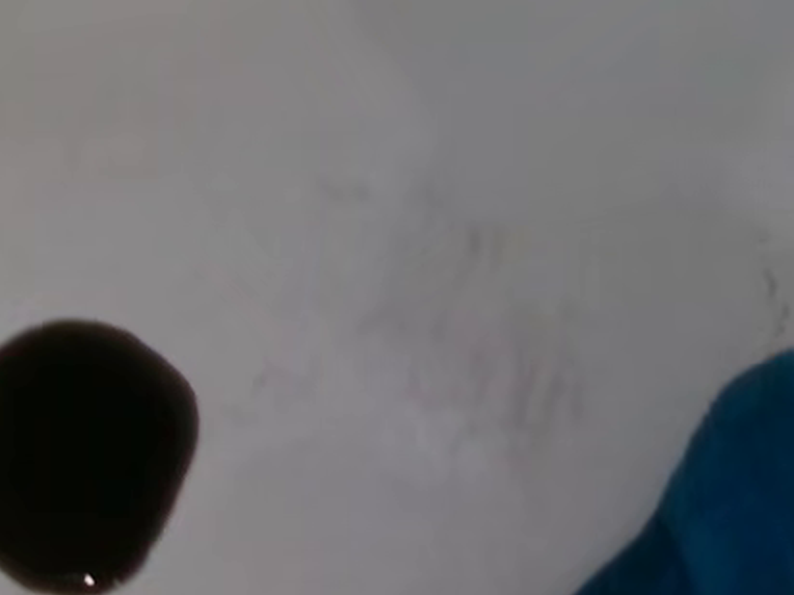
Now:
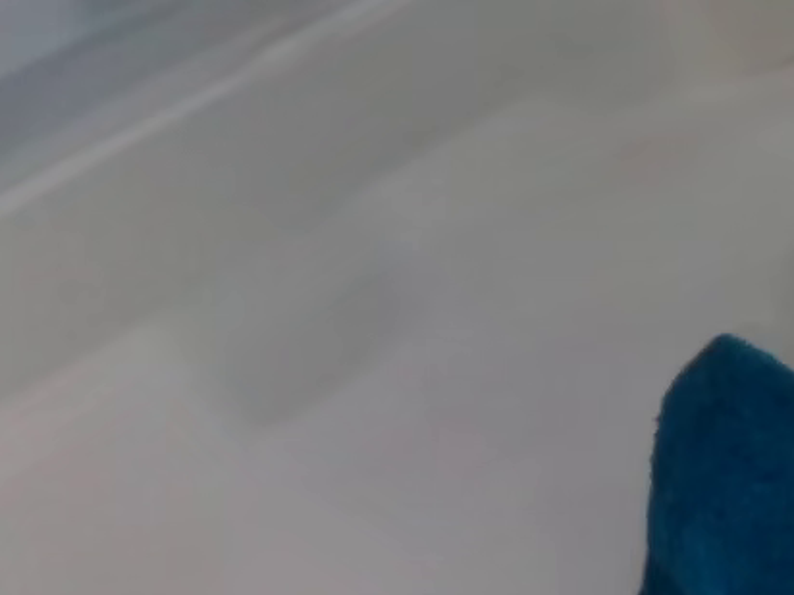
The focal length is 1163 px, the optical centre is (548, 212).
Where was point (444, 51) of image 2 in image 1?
out of view
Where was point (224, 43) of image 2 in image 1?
out of view
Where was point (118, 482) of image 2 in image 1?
out of view
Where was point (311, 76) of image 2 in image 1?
out of view
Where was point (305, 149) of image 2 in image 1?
out of view
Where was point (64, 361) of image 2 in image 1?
out of view
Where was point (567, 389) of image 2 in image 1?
out of view
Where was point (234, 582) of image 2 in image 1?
out of view
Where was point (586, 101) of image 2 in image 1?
out of view
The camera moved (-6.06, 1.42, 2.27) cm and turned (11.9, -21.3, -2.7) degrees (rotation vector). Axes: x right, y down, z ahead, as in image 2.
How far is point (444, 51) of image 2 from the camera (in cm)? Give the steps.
Match in image 1: out of view, so can't triangulate
Estimated depth ≈ 35.7 cm
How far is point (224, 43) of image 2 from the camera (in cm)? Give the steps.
Match in image 1: out of view, so can't triangulate
Estimated depth ≈ 37.7 cm
